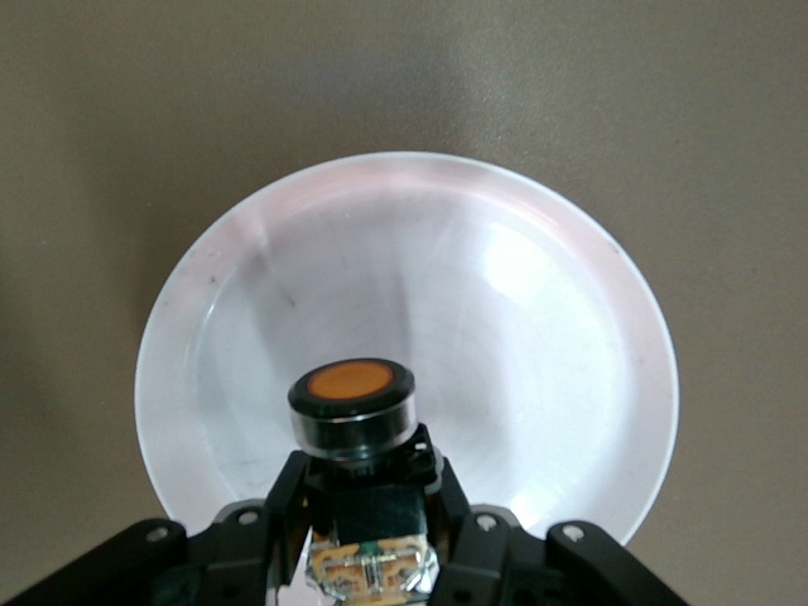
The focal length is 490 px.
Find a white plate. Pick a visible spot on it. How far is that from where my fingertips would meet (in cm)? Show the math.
Where the fingertips would meet: pixel (374, 482), depth ≈ 16.4 cm
White plate: pixel (445, 265), depth ≈ 16.7 cm
Ahead = object depth - fingertip depth = 16.7 - 16.4 = 0.3 cm
Right of the fingertips ≈ 2.4 cm
Down from the fingertips ≈ -7.3 cm
Distance = √(ahead² + right² + down²) = √(0.3² + 2.4² + (-7.3)²) = 7.7 cm
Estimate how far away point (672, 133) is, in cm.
15.9
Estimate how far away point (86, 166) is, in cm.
16.2
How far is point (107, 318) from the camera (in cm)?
17.6
